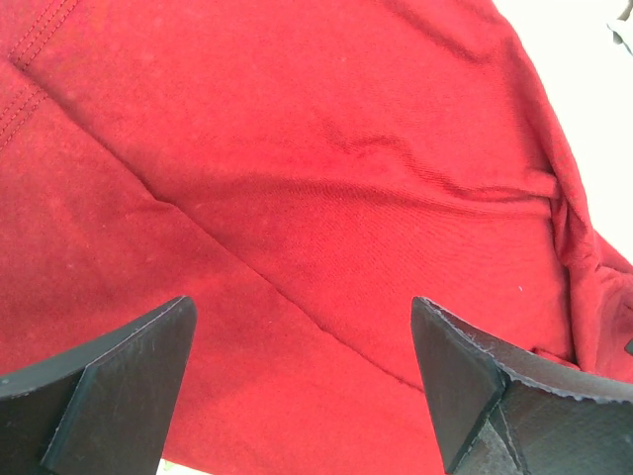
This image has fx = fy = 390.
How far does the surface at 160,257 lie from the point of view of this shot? Around 8.2 inches.
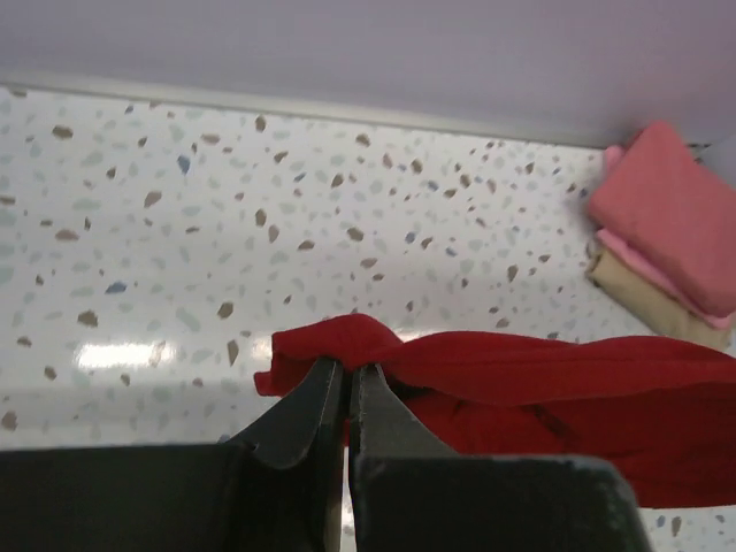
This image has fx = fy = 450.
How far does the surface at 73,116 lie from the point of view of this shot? Around 18.8 inches.
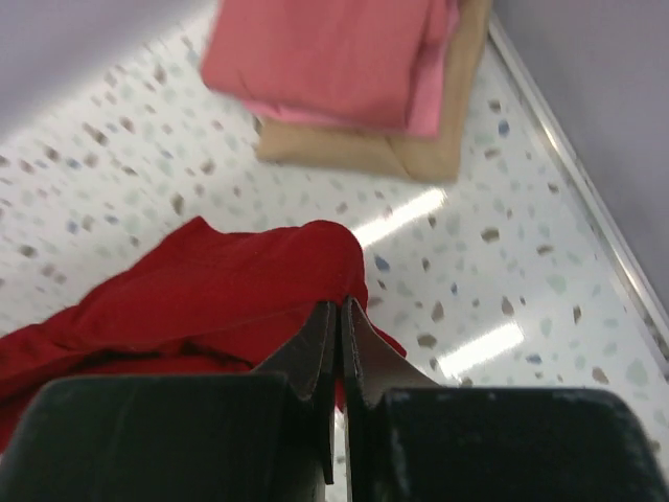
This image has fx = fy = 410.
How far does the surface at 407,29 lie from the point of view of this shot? Around 14.3 inches.
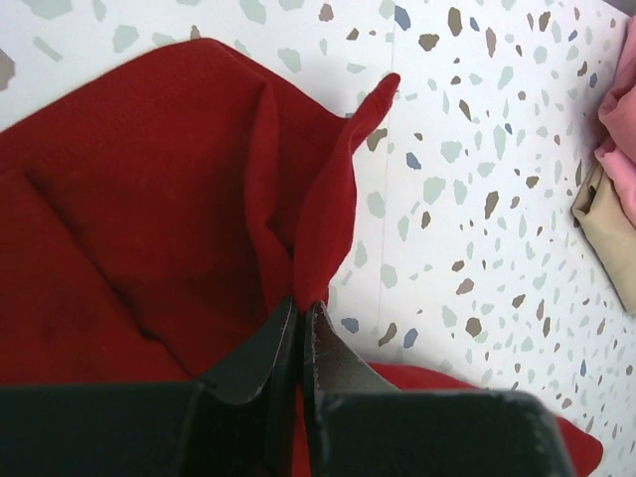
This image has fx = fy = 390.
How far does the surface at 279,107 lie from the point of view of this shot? Around 7.7 inches.
